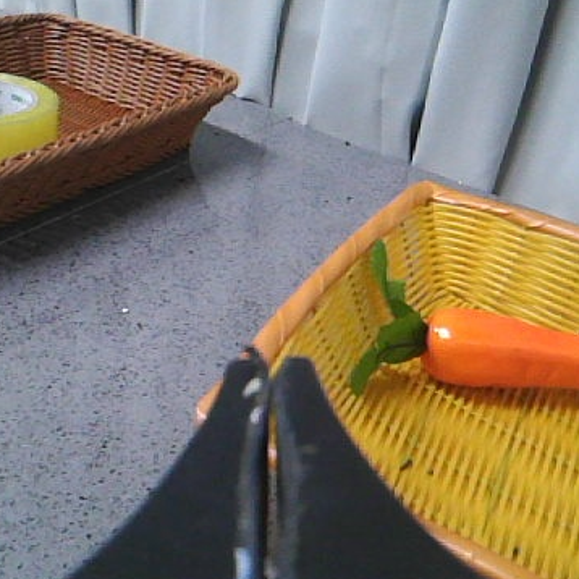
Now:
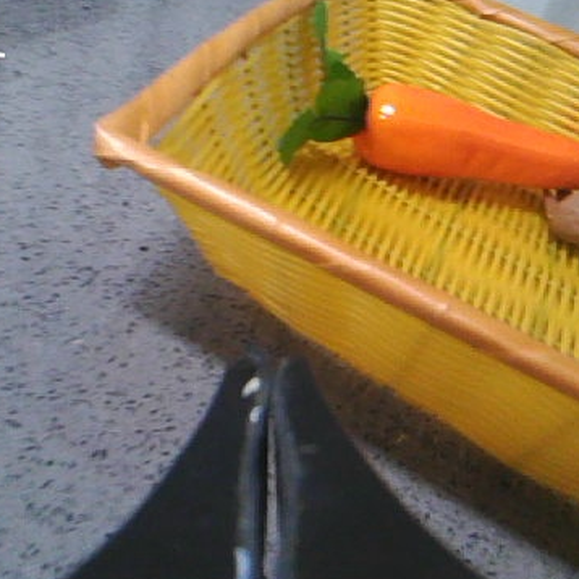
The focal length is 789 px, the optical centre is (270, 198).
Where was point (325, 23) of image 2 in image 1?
[385, 258]
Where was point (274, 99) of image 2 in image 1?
[345, 336]
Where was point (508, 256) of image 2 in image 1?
[570, 461]
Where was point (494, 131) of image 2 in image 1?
[544, 344]
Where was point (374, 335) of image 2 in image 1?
hidden
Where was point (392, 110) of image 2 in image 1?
[448, 334]
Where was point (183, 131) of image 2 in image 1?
hidden
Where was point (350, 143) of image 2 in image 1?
[418, 361]
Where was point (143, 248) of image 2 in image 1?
hidden
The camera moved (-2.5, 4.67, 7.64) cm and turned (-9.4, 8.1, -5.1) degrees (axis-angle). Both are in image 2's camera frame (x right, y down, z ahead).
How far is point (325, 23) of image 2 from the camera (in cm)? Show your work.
In image 1: (385, 258)
Lens distortion: small
Without the rotation = (385, 258) rotated by (9.4, -8.1, 5.1) degrees = (273, 133)
Parallax in y = 133 − 23 = 110 px
Pixels from centre = 133 − 198 = -65 px
Depth = (focal length × move down − pixels from centre × move ahead) ÷ parallax = (789 × 4.67 − (-65) × 7.64) ÷ 110 = (3684.63 − (-496.6)) ÷ 110 = 4181.23 ÷ 110 = 38.0 cm
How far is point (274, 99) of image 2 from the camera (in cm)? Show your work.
In image 1: (345, 336)
Lens distortion: small
Without the rotation = (345, 336) rotated by (9.4, -8.1, 5.1) degrees = (226, 206)
Parallax in y = 206 − 99 = 107 px
Pixels from centre = 206 − 198 = 8 px
Depth = (focal length × move down − pixels from centre × move ahead) ÷ parallax = (789 × 4.67 − 8 × 7.64) ÷ 107 = (3684.63 − 61.12) ÷ 107 = 3623.51 ÷ 107 = 33.9 cm
